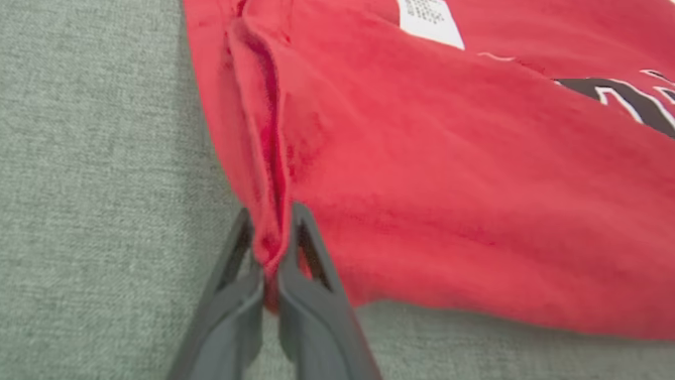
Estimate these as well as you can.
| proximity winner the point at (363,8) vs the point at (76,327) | point at (76,327) |
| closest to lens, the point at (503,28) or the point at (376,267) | point at (376,267) |
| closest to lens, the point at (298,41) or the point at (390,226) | point at (390,226) |
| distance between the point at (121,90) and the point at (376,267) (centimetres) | 8.7 |
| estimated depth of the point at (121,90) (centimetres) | 13.6 |
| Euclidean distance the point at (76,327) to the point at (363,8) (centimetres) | 14.3 |
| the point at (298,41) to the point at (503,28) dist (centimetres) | 10.9 |
